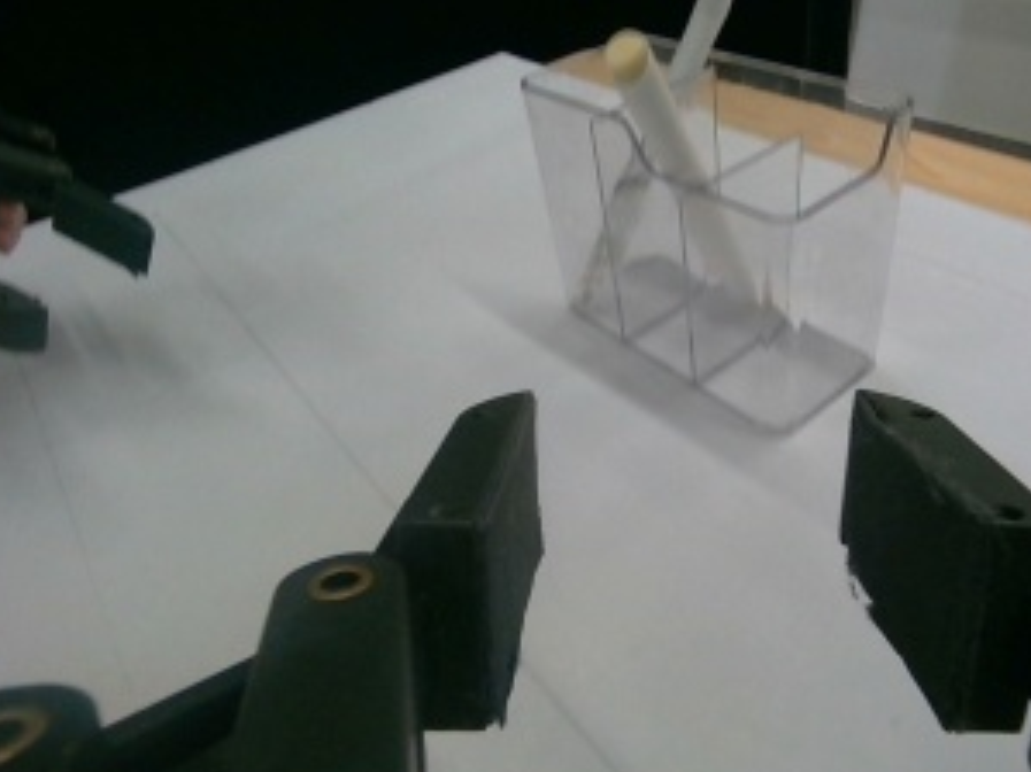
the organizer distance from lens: 23 cm
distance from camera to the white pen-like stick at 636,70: 19 cm
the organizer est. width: 13 cm
